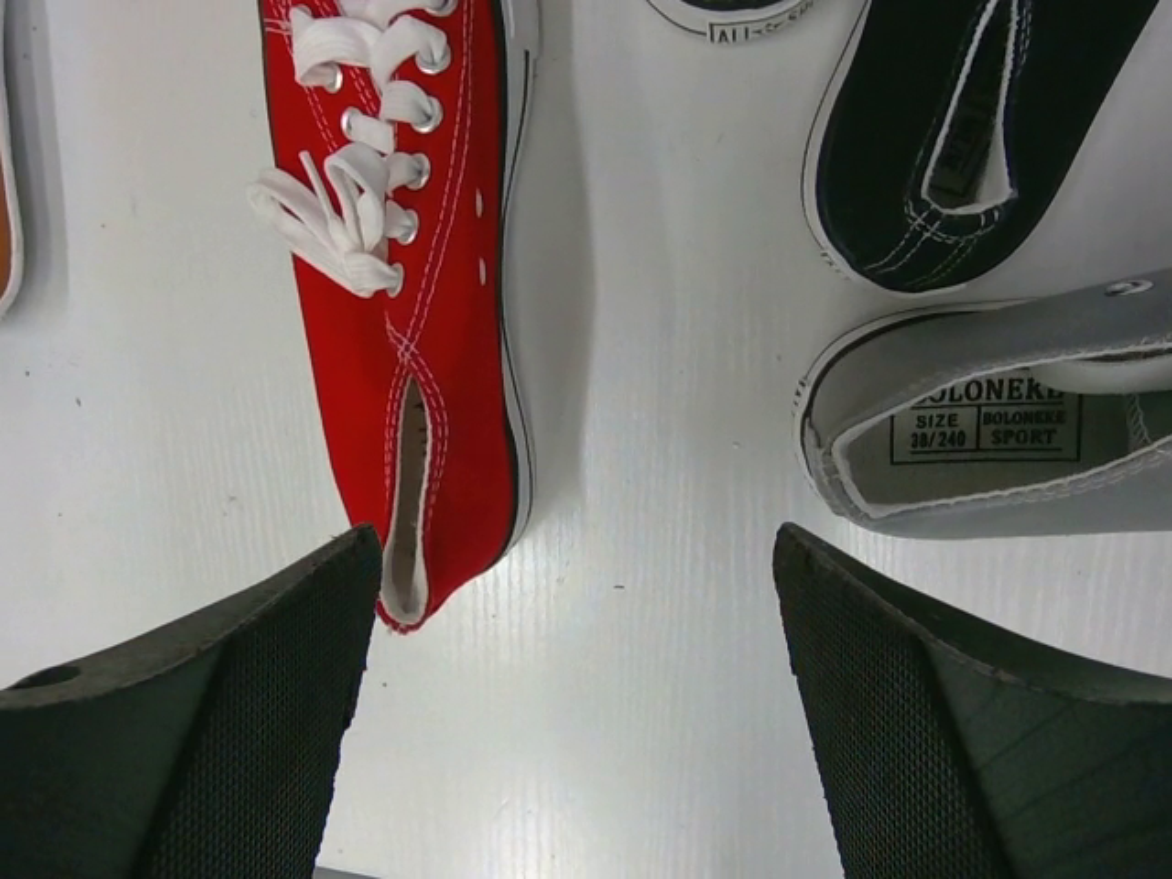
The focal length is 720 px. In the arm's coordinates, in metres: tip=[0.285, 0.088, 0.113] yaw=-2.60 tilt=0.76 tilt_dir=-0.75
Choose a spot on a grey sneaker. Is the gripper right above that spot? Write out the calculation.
Grey sneaker: at (1002, 420)
Going straight down, the gripper lands at: (650, 462)
Error right in the picture ≈ 0.103 m
Error up in the picture ≈ 0.018 m
Picture right, in the arm's axes = (cos(yaw), sin(yaw)) = (cos(-2.60), sin(-2.60)) = (-0.857, -0.516)
Picture up, in the arm's axes = (-sin(yaw), cos(yaw)) = (0.516, -0.857)
Move = error right × picture right + error up × picture up = 0.103 × (-0.857, -0.516) + 0.018 × (0.516, -0.857) = (-0.079, -0.069) m
Target = tip + move = (0.285, 0.088) + (-0.079, -0.069) = (0.206, 0.019) m
Length of the move = √((-0.079)² + (-0.069)²) = 0.105 m
Lined up (within 0.02 m)? 0.105 ≥ 0.02, so no
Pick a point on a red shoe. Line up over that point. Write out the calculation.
Red shoe: at (396, 96)
Going straight down, the gripper lands at: (650, 462)
Error right in the picture ≈ -0.063 m
Error up in the picture ≈ 0.109 m
Picture right, in the arm's axes = (cos(yaw), sin(yaw)) = (cos(-2.60), sin(-2.60)) = (-0.857, -0.516)
Picture up, in the arm's axes = (-sin(yaw), cos(yaw)) = (0.516, -0.857)
Move = error right × picture right + error up × picture up = -0.063 × (-0.857, -0.516) + 0.109 × (0.516, -0.857) = (0.110, -0.061) m
Target = tip + move = (0.285, 0.088) + (0.110, -0.061) = (0.395, 0.027) m
Length of the move = √(0.110² + (-0.061)²) = 0.126 m
Lined up already (within 0.02 m)? 0.126 ≥ 0.02, so no
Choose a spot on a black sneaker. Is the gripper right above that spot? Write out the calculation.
Black sneaker: at (962, 105)
Going straight down, the gripper lands at: (650, 462)
Error right in the picture ≈ 0.077 m
Error up in the picture ≈ 0.090 m
Picture right, in the arm's axes = (cos(yaw), sin(yaw)) = (cos(-2.60), sin(-2.60)) = (-0.857, -0.516)
Picture up, in the arm's axes = (-sin(yaw), cos(yaw)) = (0.516, -0.857)
Move = error right × picture right + error up × picture up = 0.077 × (-0.857, -0.516) + 0.090 × (0.516, -0.857) = (-0.020, -0.117) m
Target = tip + move = (0.285, 0.088) + (-0.020, -0.117) = (0.265, -0.029) m
Length of the move = √((-0.020)² + (-0.117)²) = 0.119 m
Lined up (within 0.02 m)? 0.119 ≥ 0.02, so no
